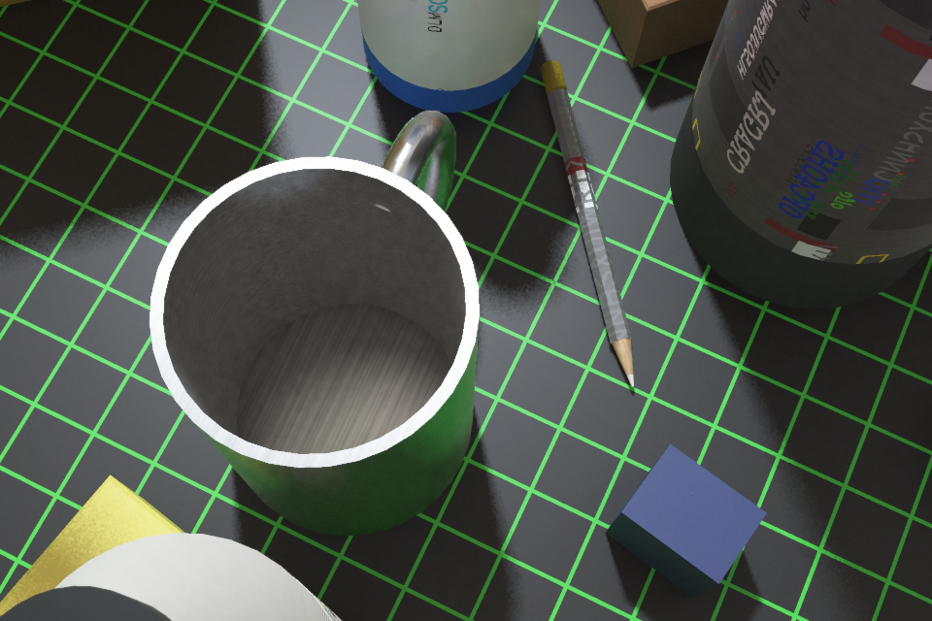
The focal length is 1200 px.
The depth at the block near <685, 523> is 324 mm.
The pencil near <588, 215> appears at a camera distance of 386 mm.
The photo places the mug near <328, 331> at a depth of 375 mm.
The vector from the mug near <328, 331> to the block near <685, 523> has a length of 125 mm.
